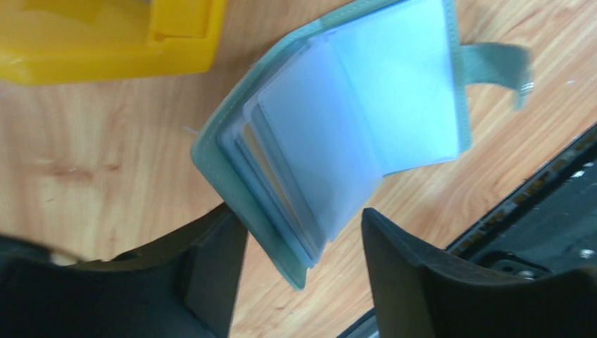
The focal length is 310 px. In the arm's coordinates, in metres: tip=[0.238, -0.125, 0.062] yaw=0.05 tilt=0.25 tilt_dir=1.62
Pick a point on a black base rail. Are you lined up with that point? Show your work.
Black base rail: at (550, 212)
Going straight down, the gripper lands at: (302, 210)
Error right in the image ~ 0.187 m
Error up in the image ~ -0.055 m
Image right, in the arm's axes = (cos(yaw), sin(yaw)) = (cos(0.05), sin(0.05)) = (0.999, 0.050)
Image up, in the arm's axes = (-sin(yaw), cos(yaw)) = (-0.050, 0.999)
Move = error right * image right + error up * image up = 0.187 * (0.999, 0.050) + (-0.055) * (-0.050, 0.999) = (0.190, -0.046) m
New position = tip + move = (0.238, -0.125) + (0.190, -0.046) = (0.428, -0.171) m
Distance to move = sqrt(0.190**2 + (-0.046)**2) = 0.195 m
Lined up (within 0.02 m)? 0.195 >= 0.02, so no
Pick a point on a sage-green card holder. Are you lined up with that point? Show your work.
Sage-green card holder: at (233, 151)
Going straight down, the gripper lands at: (302, 210)
Error right in the image ~ -0.022 m
Error up in the image ~ 0.050 m
Image right, in the arm's axes = (cos(yaw), sin(yaw)) = (cos(0.05), sin(0.05)) = (0.999, 0.050)
Image up, in the arm's axes = (-sin(yaw), cos(yaw)) = (-0.050, 0.999)
Move = error right * image right + error up * image up = -0.022 * (0.999, 0.050) + 0.050 * (-0.050, 0.999) = (-0.024, 0.049) m
New position = tip + move = (0.238, -0.125) + (-0.024, 0.049) = (0.214, -0.076) m
Distance to move = sqrt((-0.024)**2 + 0.049**2) = 0.055 m
Lined up (within 0.02 m)? 0.055 >= 0.02, so no
